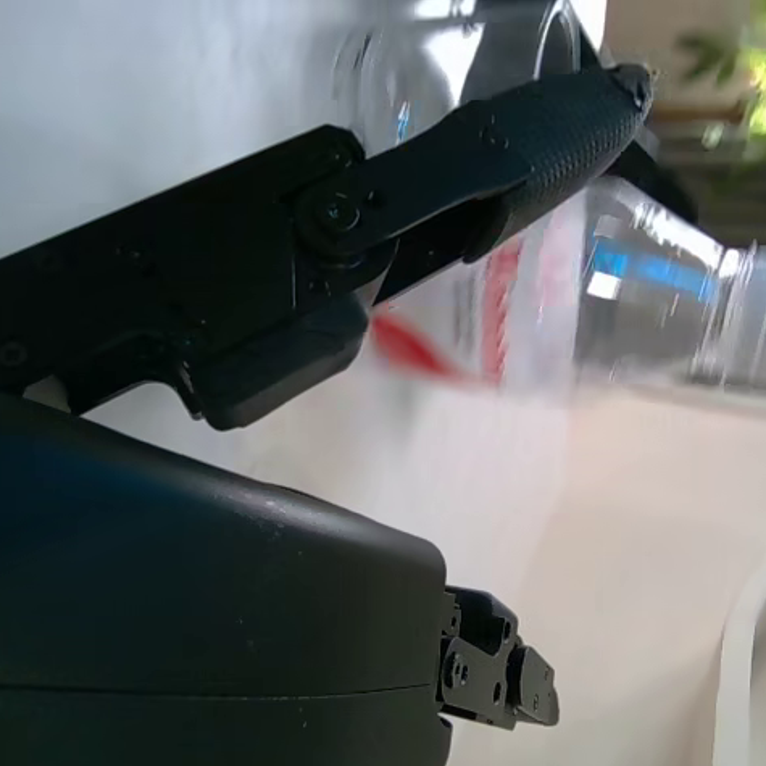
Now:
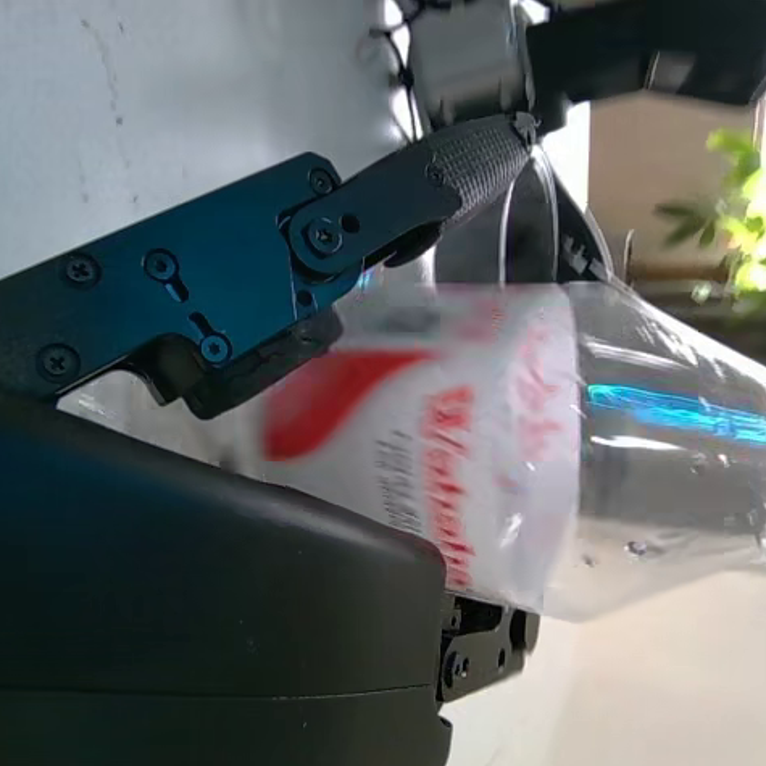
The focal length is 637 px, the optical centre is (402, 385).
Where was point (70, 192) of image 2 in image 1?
[188, 48]
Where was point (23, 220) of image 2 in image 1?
[159, 74]
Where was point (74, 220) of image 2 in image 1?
[192, 72]
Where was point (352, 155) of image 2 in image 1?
[392, 1]
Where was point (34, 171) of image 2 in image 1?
[164, 31]
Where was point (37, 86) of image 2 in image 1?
out of view
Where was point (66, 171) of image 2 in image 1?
[185, 30]
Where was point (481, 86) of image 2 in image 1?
out of view
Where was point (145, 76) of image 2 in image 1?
out of view
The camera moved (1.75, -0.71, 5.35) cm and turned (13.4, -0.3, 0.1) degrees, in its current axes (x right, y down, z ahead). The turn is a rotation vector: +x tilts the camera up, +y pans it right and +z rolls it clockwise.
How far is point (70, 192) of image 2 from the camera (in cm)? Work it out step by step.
Match in image 1: (188, 48)
Lens distortion: small
With the camera's turn undone = (188, 48) rotated by (-13.4, 0.3, -0.1) degrees = (210, 221)
Parallax in x = 210 − 70 = 140 px
Pixels from centre = 210 − 402 = -192 px
Depth = (focal length × move right − pixels from centre × move ahead) ÷ parallax = (637 × 1.75 − (-192) × 5.35) ÷ 140 = (1114.75 − (-1027.2)) ÷ 140 = 2141.95 ÷ 140 = 15.3 cm
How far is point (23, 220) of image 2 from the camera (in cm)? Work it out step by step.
Match in image 1: (159, 74)
Lens distortion: small
With the camera's turn undone = (159, 74) rotated by (-13.4, 0.3, -0.1) degrees = (181, 243)
Parallax in x = 181 − 23 = 158 px
Pixels from centre = 181 − 402 = -221 px
Depth = (focal length × move right − pixels from centre × move ahead) ÷ parallax = (637 × 1.75 − (-221) × 5.35) ÷ 158 = (1114.75 − (-1182.35)) ÷ 158 = 2297.1 ÷ 158 = 14.5 cm
